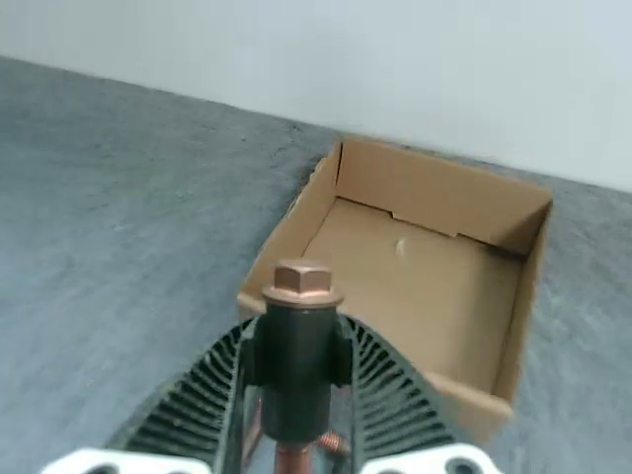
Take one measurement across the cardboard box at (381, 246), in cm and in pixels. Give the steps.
True size ≈ 16.5 cm
Endpoints: (295, 201), (526, 323)
Size in the image = sqrt((526 - 295)^2 + (323 - 201)^2) = 261 px
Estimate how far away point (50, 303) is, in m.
0.32
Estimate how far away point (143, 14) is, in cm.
41.4
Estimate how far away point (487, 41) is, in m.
0.32
